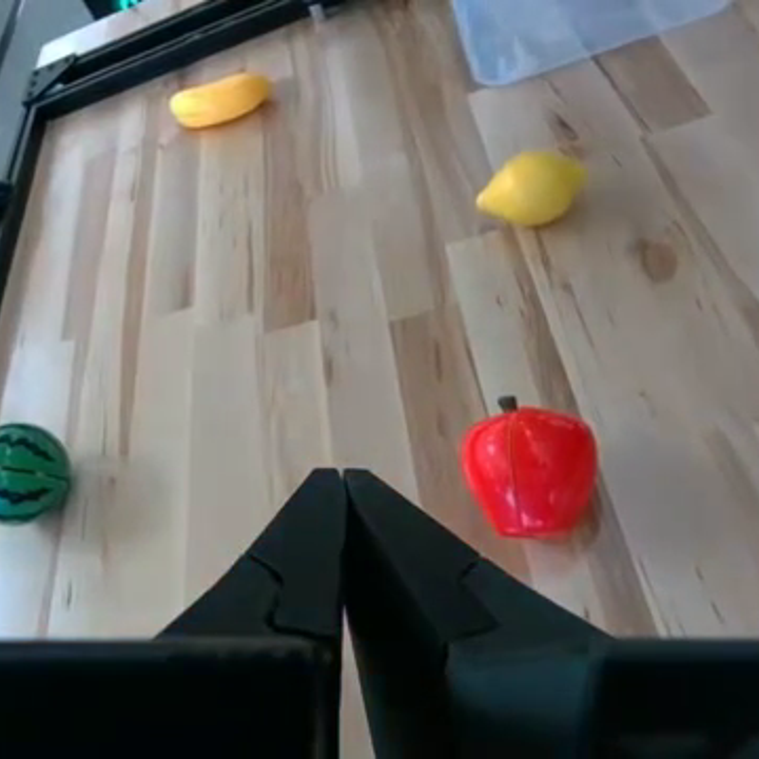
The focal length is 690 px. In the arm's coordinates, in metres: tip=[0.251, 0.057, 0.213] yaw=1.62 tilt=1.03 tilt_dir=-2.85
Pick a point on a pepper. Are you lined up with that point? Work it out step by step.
Pepper: at (530, 450)
Spot straight below the gripper: (520, 737)
Gap right in the picture ≈ 0.029 m
Gap up in the picture ≈ 0.105 m
Picture right, in the arm's axes = (cos(yaw), sin(yaw)) = (cos(1.62), sin(1.62)) = (-0.049, 0.999)
Picture up, in the arm's axes = (-sin(yaw), cos(yaw)) = (-0.999, -0.049)
Move = gap right × picture right + gap up × picture up = 0.029 × (-0.049, 0.999) + 0.105 × (-0.999, -0.049) = (-0.106, 0.024) m
Goal = tip + move = (0.251, 0.057) + (-0.106, 0.024) = (0.145, 0.081) m
Length of the move = √((-0.106)² + 0.024²) = 0.109 m
Lined up (within 0.02 m)? 0.109 ≥ 0.02, so no
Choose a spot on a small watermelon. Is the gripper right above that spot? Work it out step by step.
Small watermelon: at (15, 477)
Spot straight below the gripper: (520, 737)
Gap right in the picture ≈ -0.254 m
Gap up in the picture ≈ 0.145 m
Picture right, in the arm's axes = (cos(yaw), sin(yaw)) = (cos(1.62), sin(1.62)) = (-0.049, 0.999)
Picture up, in the arm's axes = (-sin(yaw), cos(yaw)) = (-0.999, -0.049)
Move = gap right × picture right + gap up × picture up = -0.254 × (-0.049, 0.999) + 0.145 × (-0.999, -0.049) = (-0.132, -0.261) m
Goal = tip + move = (0.251, 0.057) + (-0.132, -0.261) = (0.119, -0.204) m
Length of the move = √((-0.132)² + (-0.261)²) = 0.292 m
Lined up (within 0.02 m)? 0.292 ≥ 0.02, so no
